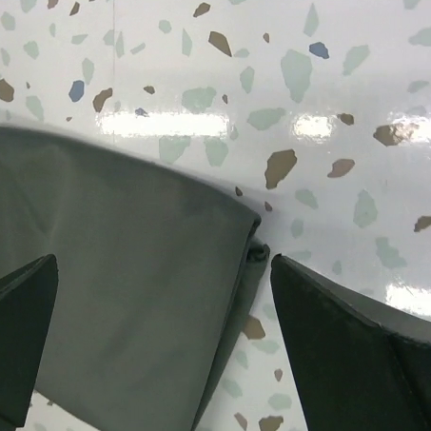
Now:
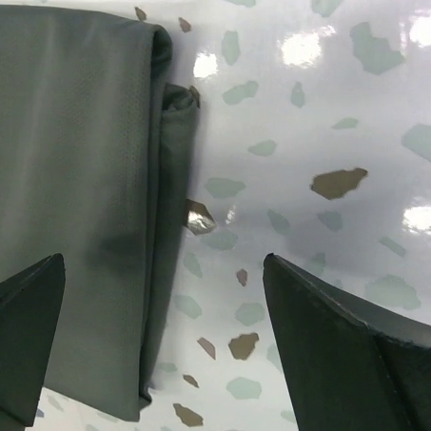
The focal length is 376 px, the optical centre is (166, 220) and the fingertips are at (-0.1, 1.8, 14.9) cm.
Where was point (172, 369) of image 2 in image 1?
out of view
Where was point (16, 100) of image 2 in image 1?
[136, 227]
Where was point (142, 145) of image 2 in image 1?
[230, 286]
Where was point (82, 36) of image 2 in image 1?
[199, 203]
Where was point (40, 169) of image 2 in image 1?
[143, 277]
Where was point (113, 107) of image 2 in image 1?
[214, 254]
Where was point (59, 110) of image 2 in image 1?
[170, 245]
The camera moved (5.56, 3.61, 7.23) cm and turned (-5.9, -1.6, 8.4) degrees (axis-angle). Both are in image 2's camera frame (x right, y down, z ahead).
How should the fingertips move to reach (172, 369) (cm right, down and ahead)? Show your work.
Same point in image 1: out of view, so can't triangulate
Depth by eye ~ 21.1 cm
Right of the camera = (x - centre x) * depth / focal length = (172 - 166) * 21.1 / 376 = 0.3 cm
Down from the camera = (y - centre y) * depth / focal length = (369 - 220) * 21.1 / 376 = 8.4 cm
Offset = (right, down, depth) - fingertips = (0.3, 8.4, 21.1) - (-0.1, 1.8, 14.9) = (0.4, 6.6, 6.2) cm
Would closing now pinch that exact spot? no
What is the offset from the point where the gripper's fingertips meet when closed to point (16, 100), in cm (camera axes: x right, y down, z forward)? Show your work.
Same point in image 1: (136, 227)
Lens distortion: small
With the camera's turn undone = (136, 227) rotated by (5.9, 1.6, -8.4) degrees = (145, 192)
Disparity in x = 145 - 16 = 129 px
Pixels from centre = 145 - 166 = -21 px
Depth = (focal length * move right - pixels from centre * move ahead) / disparity = (376 * 5.56 - (-21) * 7.23) / 129 = (2090.56 - (-151.83)) / 129 = 2242.39 / 129 = 17.4 cm
Right of the camera = (x - centre x) * depth / focal length = (16 - 166) * 17.4 / 376 = -6.9 cm
Down from the camera = (y - centre y) * depth / focal length = (100 - 220) * 17.4 / 376 = -5.6 cm
Offset = (right, down, depth) - fingertips = (-6.9, -5.6, 17.4) - (-0.1, 1.8, 14.9) = (-6.8, -7.4, 2.5) cm
Would closing now pinch that exact spot? no
